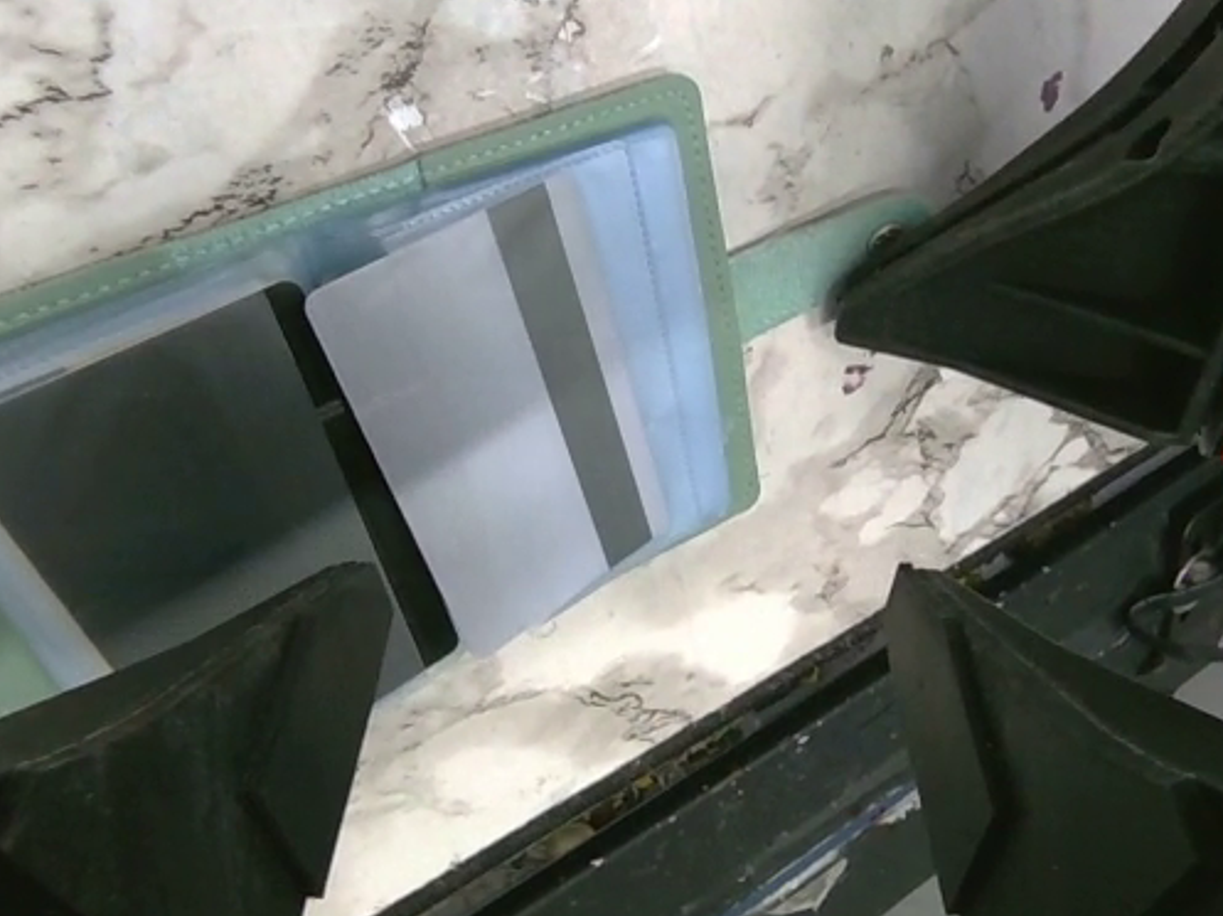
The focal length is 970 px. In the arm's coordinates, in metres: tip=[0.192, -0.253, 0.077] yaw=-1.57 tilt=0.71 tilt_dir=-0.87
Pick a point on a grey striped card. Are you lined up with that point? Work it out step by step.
Grey striped card: pixel (486, 419)
Going straight down, the gripper lands at: (497, 471)
Gap right in the picture ≈ -0.001 m
Gap up in the picture ≈ 0.011 m
Picture right, in the arm's axes = (cos(yaw), sin(yaw)) = (cos(-1.57), sin(-1.57)) = (0.001, -1.000)
Picture up, in the arm's axes = (-sin(yaw), cos(yaw)) = (1.000, 0.001)
Move = gap right * picture right + gap up * picture up = -0.001 * (0.001, -1.000) + 0.011 * (1.000, 0.001) = (0.011, 0.001) m
New position = tip + move = (0.192, -0.253) + (0.011, 0.001) = (0.203, -0.252) m
Distance to move = sqrt(0.011^2 + 0.001^2) = 0.011 m
Lined up (within 0.02 m)? 0.011 < 0.02, so yes
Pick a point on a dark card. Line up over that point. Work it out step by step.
Dark card: pixel (151, 469)
Going straight down, the gripper lands at: (497, 471)
Gap right in the picture ≈ -0.058 m
Gap up in the picture ≈ 0.015 m
Picture right, in the arm's axes = (cos(yaw), sin(yaw)) = (cos(-1.57), sin(-1.57)) = (0.001, -1.000)
Picture up, in the arm's axes = (-sin(yaw), cos(yaw)) = (1.000, 0.001)
Move = gap right * picture right + gap up * picture up = -0.058 * (0.001, -1.000) + 0.015 * (1.000, 0.001) = (0.015, 0.058) m
New position = tip + move = (0.192, -0.253) + (0.015, 0.058) = (0.207, -0.195) m
Distance to move = sqrt(0.015^2 + 0.058^2) = 0.060 m
Lined up to begin with (within 0.02 m)? 0.060 >= 0.02, so no
